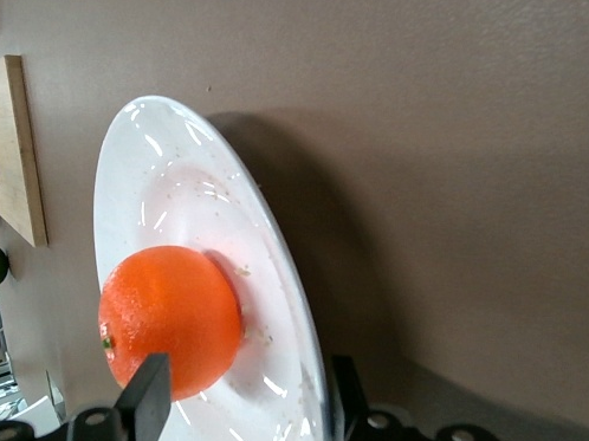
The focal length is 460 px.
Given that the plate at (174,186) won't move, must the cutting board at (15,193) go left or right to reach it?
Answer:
right
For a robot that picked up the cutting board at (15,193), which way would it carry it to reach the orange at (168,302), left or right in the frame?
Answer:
right
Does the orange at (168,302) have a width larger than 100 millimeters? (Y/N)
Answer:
N
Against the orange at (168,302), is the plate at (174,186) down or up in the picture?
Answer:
up
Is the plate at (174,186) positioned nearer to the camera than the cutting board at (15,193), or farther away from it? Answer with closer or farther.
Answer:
closer
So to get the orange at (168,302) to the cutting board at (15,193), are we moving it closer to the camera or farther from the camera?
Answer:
farther
